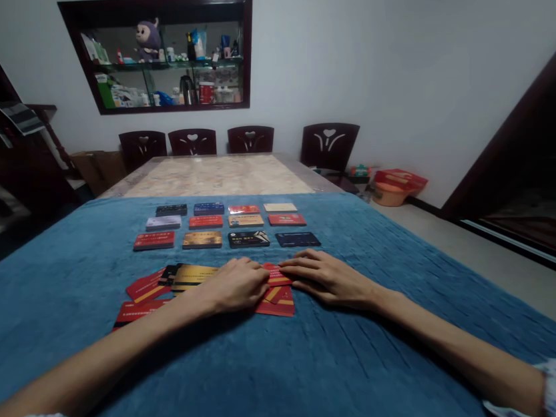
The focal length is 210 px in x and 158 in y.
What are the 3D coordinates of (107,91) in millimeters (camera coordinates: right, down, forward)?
(-1364, -1289, 1352)

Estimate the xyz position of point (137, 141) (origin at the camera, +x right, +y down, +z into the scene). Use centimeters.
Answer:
(-125.8, -81.6, 162.8)

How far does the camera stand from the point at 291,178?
954mm

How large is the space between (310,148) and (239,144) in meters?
0.636

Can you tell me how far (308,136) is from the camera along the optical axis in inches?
76.35

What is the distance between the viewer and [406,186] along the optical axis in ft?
7.396

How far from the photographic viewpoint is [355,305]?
34.4 cm

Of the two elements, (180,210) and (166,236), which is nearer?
(166,236)

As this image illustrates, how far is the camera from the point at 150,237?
42.6 centimetres

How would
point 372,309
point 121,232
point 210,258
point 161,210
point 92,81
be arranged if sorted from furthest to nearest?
point 92,81 > point 161,210 > point 121,232 > point 210,258 > point 372,309

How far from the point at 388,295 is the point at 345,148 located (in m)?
1.805

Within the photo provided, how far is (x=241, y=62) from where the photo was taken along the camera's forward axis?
1551mm

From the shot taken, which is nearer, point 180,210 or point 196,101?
point 180,210

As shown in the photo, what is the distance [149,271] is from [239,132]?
1772 millimetres

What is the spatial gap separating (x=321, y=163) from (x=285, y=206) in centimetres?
152.2

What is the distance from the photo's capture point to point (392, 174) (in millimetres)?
2281

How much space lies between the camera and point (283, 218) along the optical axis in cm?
59.0

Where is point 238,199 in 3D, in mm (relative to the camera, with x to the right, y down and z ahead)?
(-129, -41, 698)

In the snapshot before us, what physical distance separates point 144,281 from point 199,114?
1916 mm

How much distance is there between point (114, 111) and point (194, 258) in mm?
2097

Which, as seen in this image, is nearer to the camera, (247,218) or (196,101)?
(247,218)

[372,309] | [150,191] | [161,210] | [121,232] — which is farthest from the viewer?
[150,191]

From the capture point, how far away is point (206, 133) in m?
1.694
